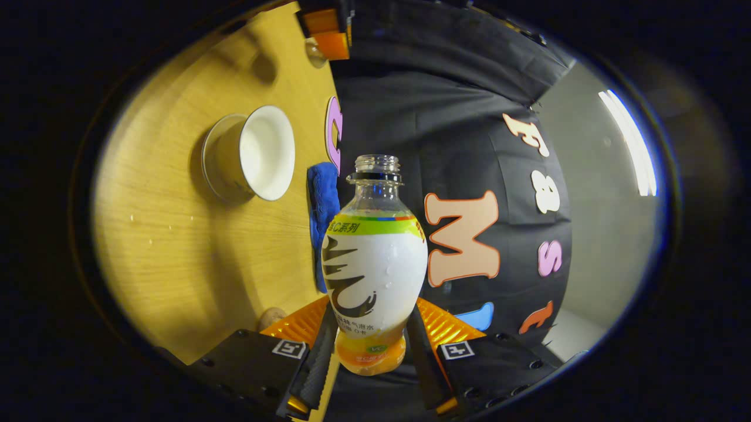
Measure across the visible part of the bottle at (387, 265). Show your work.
True size ≈ 5.2 cm
Edge pixels: (322, 265), (426, 265)
Size in the image = 426 - 322 = 104 px
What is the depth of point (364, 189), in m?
0.10
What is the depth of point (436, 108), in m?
0.82
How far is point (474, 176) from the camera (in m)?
0.75
